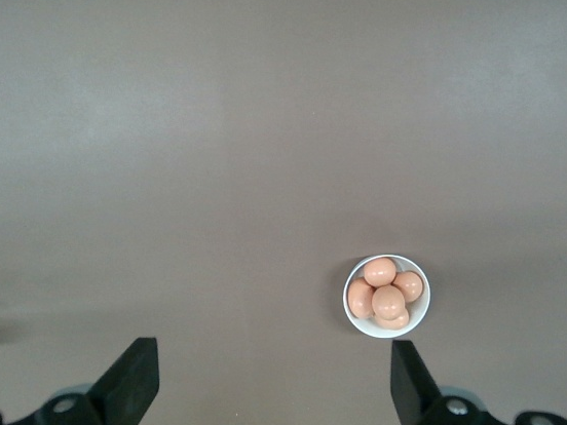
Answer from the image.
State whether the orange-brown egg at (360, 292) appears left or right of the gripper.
From what I can see, right.
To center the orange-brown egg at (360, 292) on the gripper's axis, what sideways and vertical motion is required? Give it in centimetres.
You'd move 9.0 centimetres right and 10.3 centimetres down.
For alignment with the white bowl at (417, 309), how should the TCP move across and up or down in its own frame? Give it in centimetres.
It's 17.1 centimetres right and 13.1 centimetres down in the gripper's frame.
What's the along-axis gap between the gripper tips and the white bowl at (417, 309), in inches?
Estimated 14.7 inches.
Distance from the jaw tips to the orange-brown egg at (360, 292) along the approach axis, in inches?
Around 14.4 inches forward.
